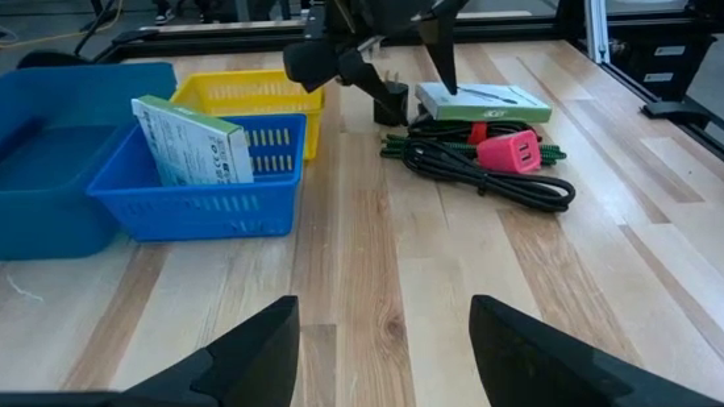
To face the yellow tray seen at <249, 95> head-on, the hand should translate 12.5 centimeters left and 4.6 centimeters up.
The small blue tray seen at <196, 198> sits 23.3 centimeters from the gripper's fingertips.
